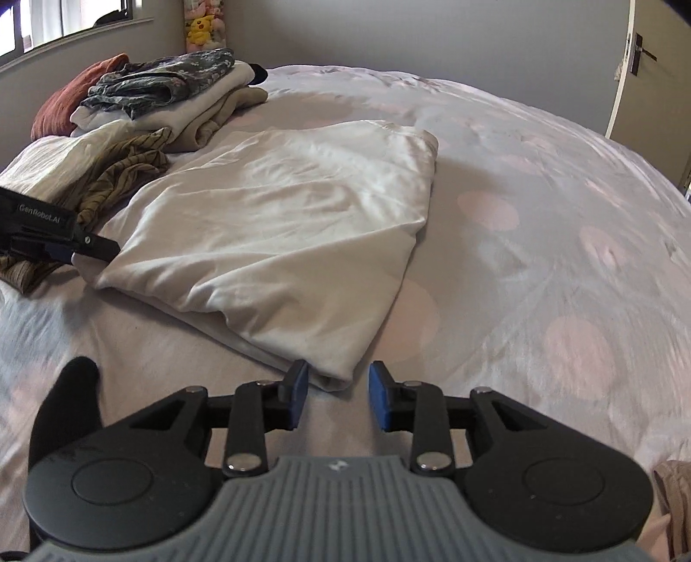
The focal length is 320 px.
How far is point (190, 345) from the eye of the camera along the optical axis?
0.602ft

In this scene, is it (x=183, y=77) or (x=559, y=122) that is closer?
(x=183, y=77)

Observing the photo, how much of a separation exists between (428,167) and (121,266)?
293mm

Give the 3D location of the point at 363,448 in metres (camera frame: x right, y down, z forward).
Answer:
(0.012, 0.078, 0.145)

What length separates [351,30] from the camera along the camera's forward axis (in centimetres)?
139.1

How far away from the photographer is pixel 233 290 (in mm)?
168

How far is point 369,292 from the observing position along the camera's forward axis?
0.202 metres

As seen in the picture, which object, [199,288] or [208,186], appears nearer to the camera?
[199,288]

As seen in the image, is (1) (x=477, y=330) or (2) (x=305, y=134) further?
(2) (x=305, y=134)

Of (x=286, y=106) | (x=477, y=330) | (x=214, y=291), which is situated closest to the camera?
(x=214, y=291)

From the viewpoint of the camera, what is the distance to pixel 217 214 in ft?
0.804

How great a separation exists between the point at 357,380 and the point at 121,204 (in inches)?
12.96

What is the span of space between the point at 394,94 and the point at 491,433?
30.64 inches

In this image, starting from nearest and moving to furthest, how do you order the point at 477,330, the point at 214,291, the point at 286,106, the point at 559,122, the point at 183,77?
1. the point at 214,291
2. the point at 477,330
3. the point at 183,77
4. the point at 286,106
5. the point at 559,122

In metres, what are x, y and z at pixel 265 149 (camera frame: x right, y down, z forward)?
(-0.088, -0.165, 0.346)

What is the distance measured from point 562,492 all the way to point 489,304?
0.189 meters

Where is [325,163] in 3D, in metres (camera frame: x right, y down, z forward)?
(-0.015, -0.132, 0.317)

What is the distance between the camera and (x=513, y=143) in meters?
0.461

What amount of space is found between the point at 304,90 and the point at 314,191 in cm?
51.9

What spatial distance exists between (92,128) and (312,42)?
5.536ft

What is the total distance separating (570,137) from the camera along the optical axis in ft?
1.917

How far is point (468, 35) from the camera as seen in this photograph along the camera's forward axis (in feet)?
3.964

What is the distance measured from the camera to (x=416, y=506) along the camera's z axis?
4.4 centimetres
